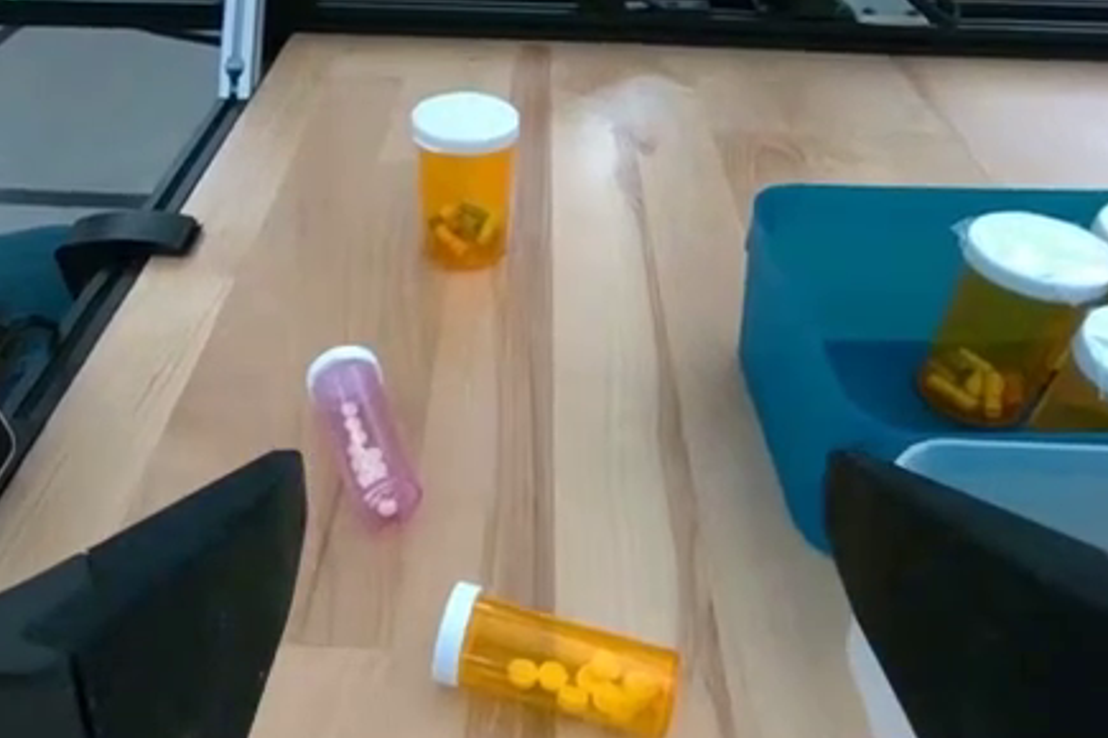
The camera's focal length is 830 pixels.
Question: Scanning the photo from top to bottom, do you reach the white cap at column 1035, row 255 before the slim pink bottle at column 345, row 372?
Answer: Yes

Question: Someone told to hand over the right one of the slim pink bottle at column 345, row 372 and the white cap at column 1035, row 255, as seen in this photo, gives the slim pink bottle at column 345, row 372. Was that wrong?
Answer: Yes

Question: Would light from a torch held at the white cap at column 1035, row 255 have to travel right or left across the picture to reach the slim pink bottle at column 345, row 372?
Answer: Left

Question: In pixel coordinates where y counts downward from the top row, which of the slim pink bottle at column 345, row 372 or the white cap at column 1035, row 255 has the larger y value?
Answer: The slim pink bottle

